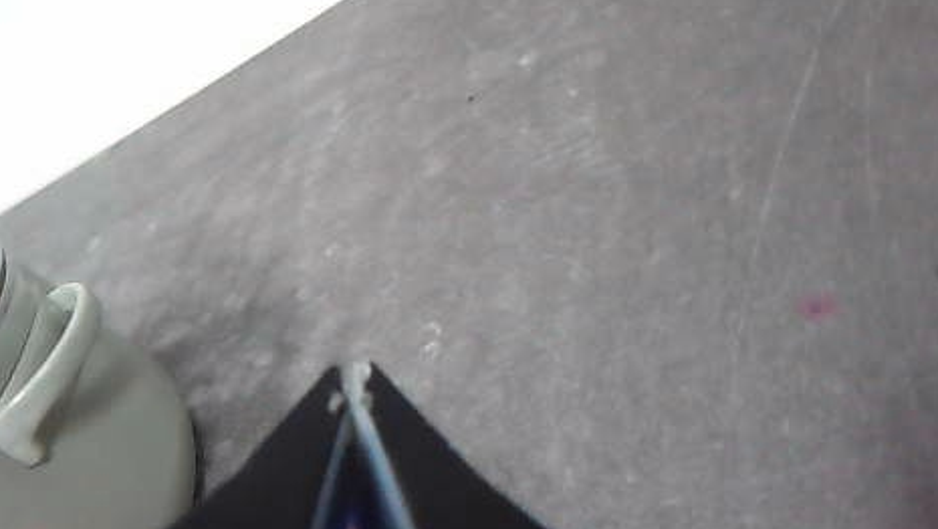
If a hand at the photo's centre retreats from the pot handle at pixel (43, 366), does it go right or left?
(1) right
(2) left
(1)
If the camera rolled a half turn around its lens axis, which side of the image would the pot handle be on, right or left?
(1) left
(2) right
(2)
